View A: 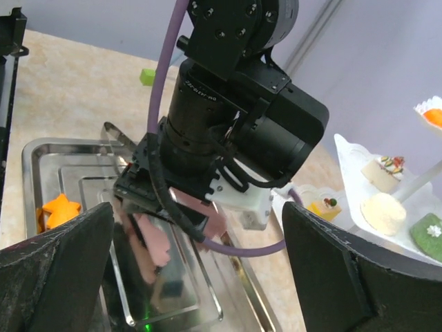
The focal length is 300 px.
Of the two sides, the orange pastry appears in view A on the right.
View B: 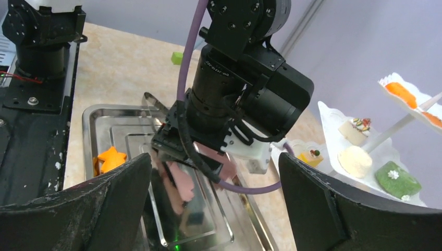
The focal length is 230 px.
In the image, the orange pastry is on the right.
